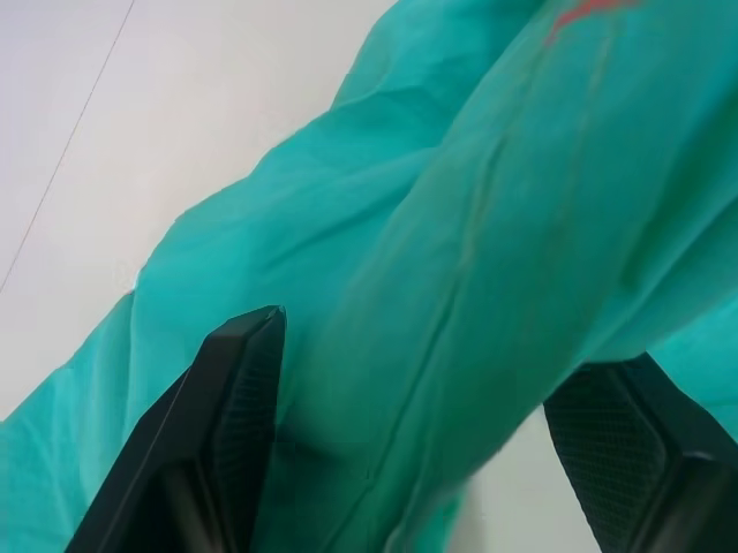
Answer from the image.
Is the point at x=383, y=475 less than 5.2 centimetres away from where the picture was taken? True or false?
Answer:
false
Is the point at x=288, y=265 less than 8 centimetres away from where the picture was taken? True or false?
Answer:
false
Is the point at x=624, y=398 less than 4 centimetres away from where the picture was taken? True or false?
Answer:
false
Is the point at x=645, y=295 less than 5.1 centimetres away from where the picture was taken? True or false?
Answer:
false
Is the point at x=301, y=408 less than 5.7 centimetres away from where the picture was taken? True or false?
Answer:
false
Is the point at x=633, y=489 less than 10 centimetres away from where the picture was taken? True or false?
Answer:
true
